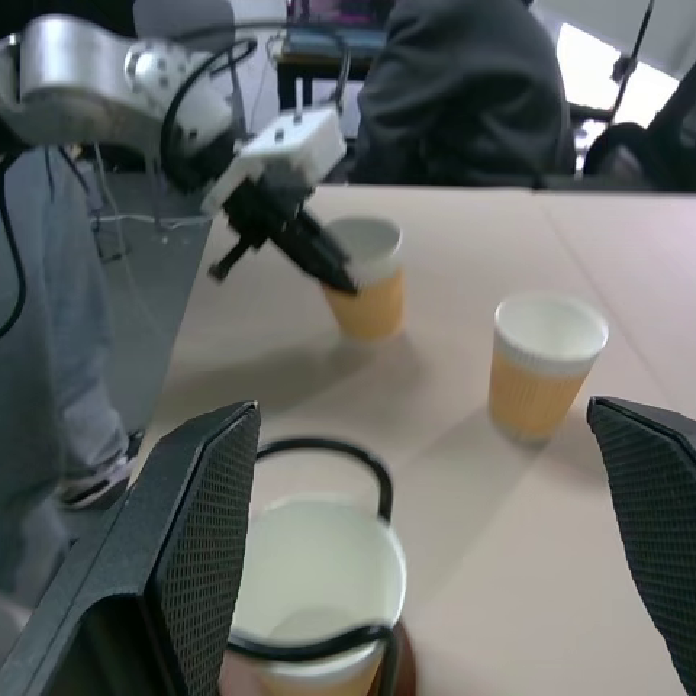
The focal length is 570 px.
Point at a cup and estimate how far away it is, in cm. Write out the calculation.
Location: (551, 337)
Edges: (543, 439), (554, 296)
Span in pixels = √((554 − 543)² + (439 − 296)²) = 143 px
Physical span ≈ 10.1 cm
Depth = focal length × physical span / span in pixels = 570 × 10.1 / 143 = 40.3 cm
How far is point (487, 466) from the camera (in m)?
0.38
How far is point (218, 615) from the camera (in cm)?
7.7
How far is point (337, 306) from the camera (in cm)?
45.0
